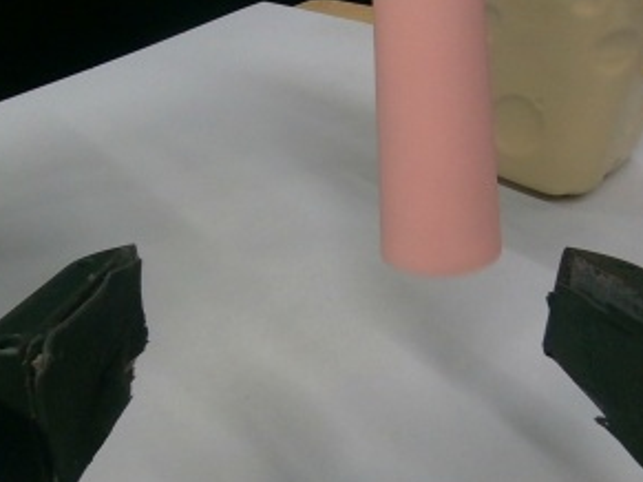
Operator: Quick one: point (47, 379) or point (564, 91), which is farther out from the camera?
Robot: The more distant is point (564, 91).
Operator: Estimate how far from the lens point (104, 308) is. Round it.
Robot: 8 centimetres from the camera.
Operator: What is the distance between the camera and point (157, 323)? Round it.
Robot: Close to 23 centimetres.
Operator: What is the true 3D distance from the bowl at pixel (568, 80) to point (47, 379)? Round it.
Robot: Estimated: 24 centimetres.
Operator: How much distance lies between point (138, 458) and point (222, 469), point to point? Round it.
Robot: Approximately 4 centimetres.
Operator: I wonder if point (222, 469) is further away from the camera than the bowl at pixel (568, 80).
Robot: no
